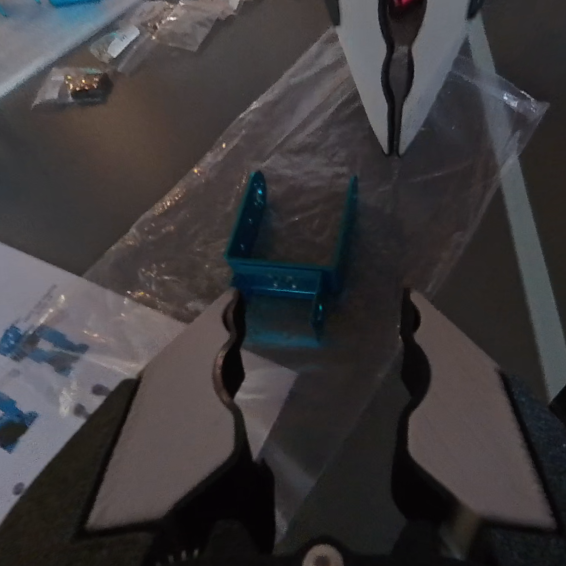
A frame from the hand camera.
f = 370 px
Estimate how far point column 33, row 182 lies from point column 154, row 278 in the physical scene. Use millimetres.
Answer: From point column 154, row 278 to point column 33, row 182 it is 133 mm.
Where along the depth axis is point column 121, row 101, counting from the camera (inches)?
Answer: Seen from the camera, point column 121, row 101 lies at a depth of 12.5 in.
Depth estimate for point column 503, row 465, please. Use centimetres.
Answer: The distance from the camera to point column 503, row 465 is 6.1 cm.
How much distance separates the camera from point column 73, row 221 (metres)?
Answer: The distance between the lens and point column 73, row 221 is 0.262 m.
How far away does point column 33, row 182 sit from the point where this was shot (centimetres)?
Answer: Point column 33, row 182 has a depth from the camera of 29.0 cm.
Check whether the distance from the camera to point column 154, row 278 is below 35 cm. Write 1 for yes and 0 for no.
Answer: 1
